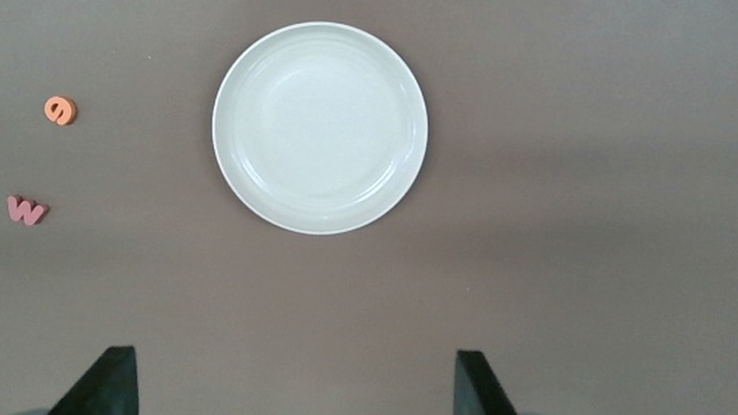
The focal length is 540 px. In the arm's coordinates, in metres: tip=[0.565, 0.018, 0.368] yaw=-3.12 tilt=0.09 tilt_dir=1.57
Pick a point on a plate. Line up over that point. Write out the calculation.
Plate: pixel (319, 120)
Where the gripper would land: (321, 151)
Gap right in the image ≈ -0.001 m
Gap up in the image ≈ 0.029 m
Image right, in the arm's axes = (cos(yaw), sin(yaw)) = (cos(-3.12), sin(-3.12)) = (-1.000, -0.022)
Image up, in the arm's axes = (-sin(yaw), cos(yaw)) = (0.022, -1.000)
Move = gap right × image right + gap up × image up = -0.001 × (-1.000, -0.022) + 0.029 × (0.022, -1.000) = (0.002, -0.029) m
Goal = tip + move = (0.565, 0.018) + (0.002, -0.029) = (0.567, -0.011) m
Distance to move = √(0.002² + (-0.029)²) = 0.029 m
Already lined up (within 0.02 m)? 0.029 ≥ 0.02, so no
